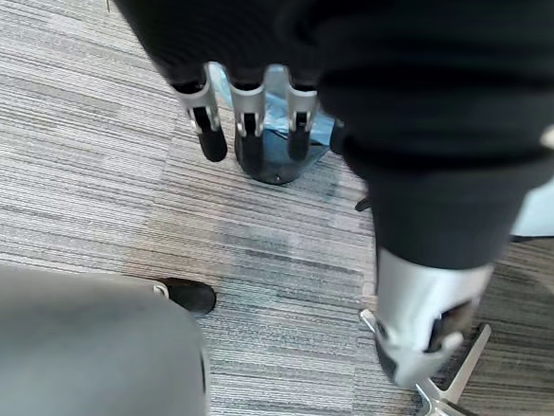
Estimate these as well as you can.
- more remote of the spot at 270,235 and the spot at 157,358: the spot at 270,235
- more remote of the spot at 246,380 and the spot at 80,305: the spot at 246,380
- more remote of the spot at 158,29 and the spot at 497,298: the spot at 497,298
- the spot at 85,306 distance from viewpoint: 0.13m
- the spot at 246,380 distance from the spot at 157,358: 0.46m
